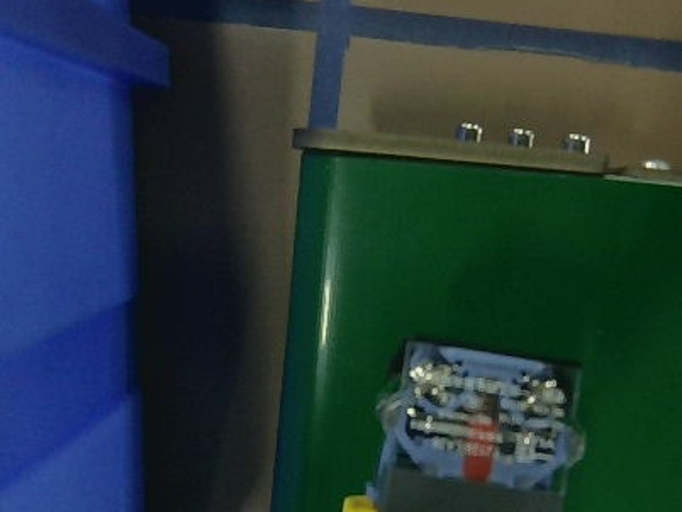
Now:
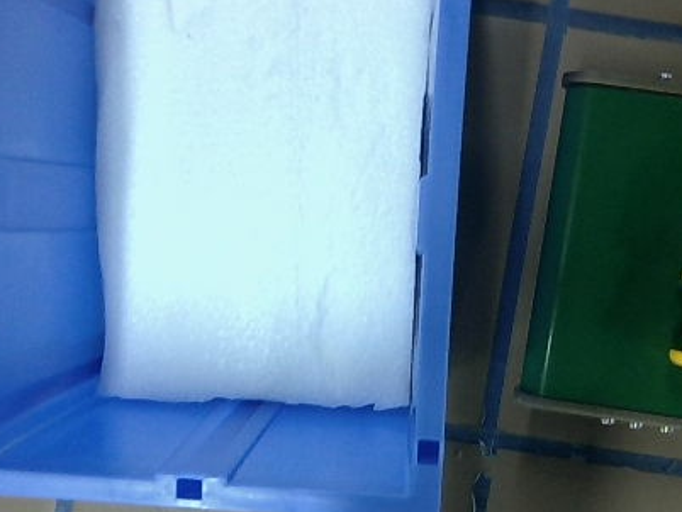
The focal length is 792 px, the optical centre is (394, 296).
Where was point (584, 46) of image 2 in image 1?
[378, 65]
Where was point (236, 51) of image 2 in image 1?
out of view
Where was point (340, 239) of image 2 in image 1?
out of view
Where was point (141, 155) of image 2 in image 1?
out of view
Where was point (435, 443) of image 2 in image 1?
out of view
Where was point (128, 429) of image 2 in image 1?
out of view
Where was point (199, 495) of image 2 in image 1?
out of view
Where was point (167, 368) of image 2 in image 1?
out of view
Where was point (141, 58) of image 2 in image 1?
out of view
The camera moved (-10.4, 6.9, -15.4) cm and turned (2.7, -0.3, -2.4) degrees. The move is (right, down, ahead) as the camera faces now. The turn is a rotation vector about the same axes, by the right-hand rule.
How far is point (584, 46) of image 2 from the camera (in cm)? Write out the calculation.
In image 1: (378, 65)
Lens distortion: small
Without the rotation = (378, 65) rotated by (-2.7, 0.3, 2.4) degrees = (391, 105)
Shift in x = 391 - 584 = -193 px
Pixels from centre = 391 - 394 = -3 px
Depth = (focal length * move right - pixels from centre * move ahead) / shift = (792 * (-10.4) - (-3) * (-15.4)) / (-193) = (-8236.8 - 46.2) / (-193) = -8283 / (-193) = 42.9 cm
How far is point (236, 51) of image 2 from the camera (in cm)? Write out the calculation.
In image 1: out of view, so can't triangulate
Depth by eye ~ 39.8 cm
